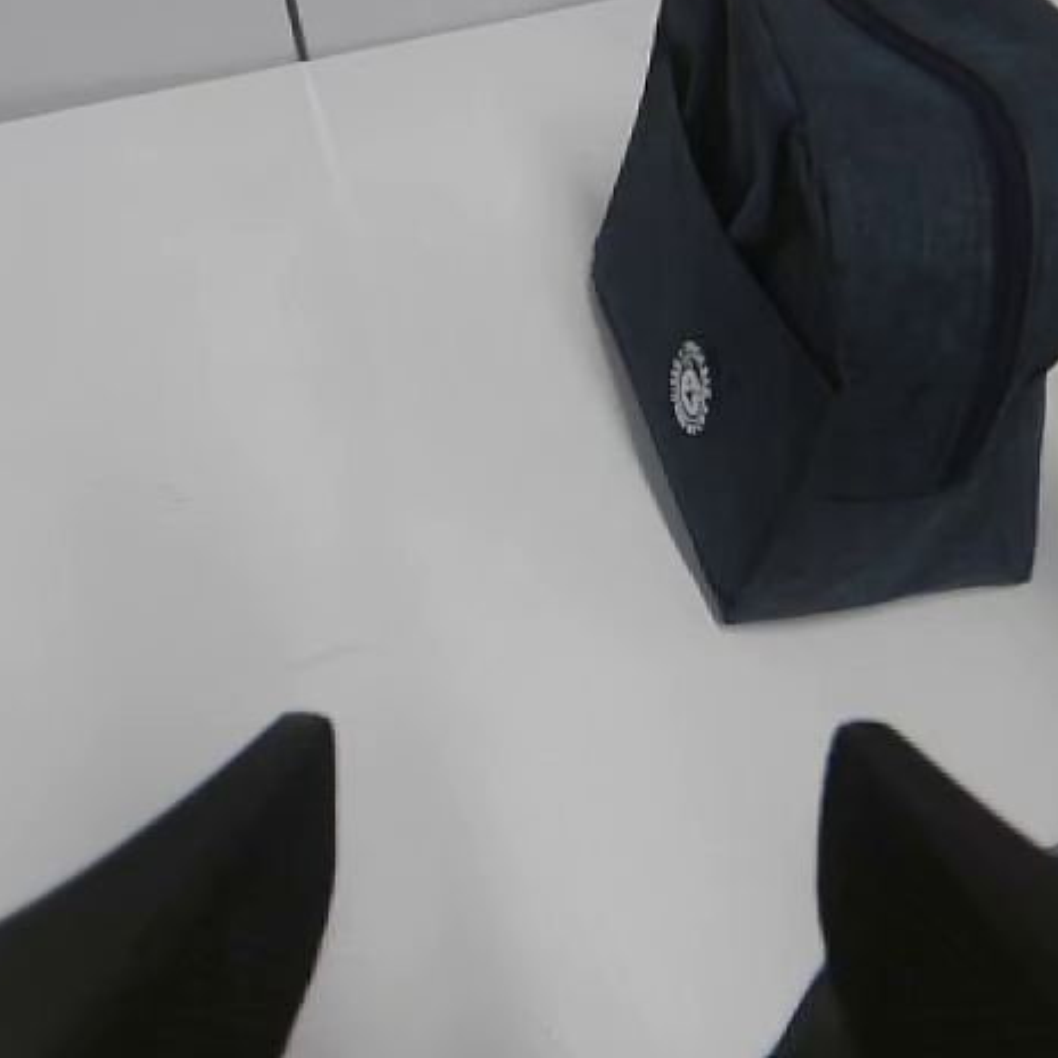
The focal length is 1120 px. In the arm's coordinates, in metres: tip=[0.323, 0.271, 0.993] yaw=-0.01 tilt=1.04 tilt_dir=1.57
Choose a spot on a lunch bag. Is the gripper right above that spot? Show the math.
Lunch bag: pixel (856, 306)
Where the gripper would land: below the image
Gap right in the image ≈ 0.077 m
Gap up in the image ≈ 0.181 m
Image right, in the arm's axes = (cos(yaw), sin(yaw)) = (cos(-0.01), sin(-0.01)) = (1.000, -0.010)
Image up, in the arm's axes = (-sin(yaw), cos(yaw)) = (0.010, 1.000)
Move = gap right × image right + gap up × image up = 0.077 × (1.000, -0.010) + 0.181 × (0.010, 1.000) = (0.079, 0.180) m
Target = tip + move = (0.323, 0.271) + (0.079, 0.180) = (0.402, 0.451) m
Length of the move = √(0.079² + 0.180²) = 0.197 m
Lined up (within 0.02 m)? 0.197 ≥ 0.02, so no
